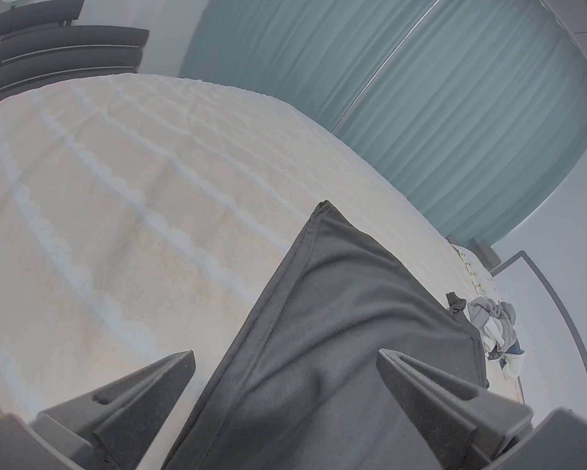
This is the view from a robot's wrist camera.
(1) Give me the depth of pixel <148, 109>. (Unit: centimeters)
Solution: Pixel <148, 109> sits about 24.7 cm away.
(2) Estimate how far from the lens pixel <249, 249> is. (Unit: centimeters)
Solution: 18.5 cm, roughly.
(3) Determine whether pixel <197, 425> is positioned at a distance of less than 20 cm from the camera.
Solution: yes
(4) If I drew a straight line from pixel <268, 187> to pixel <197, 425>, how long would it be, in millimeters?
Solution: Roughly 266 mm in a straight line.
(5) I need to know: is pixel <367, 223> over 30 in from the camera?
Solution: no
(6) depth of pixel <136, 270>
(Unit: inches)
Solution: Close to 4.4 in.
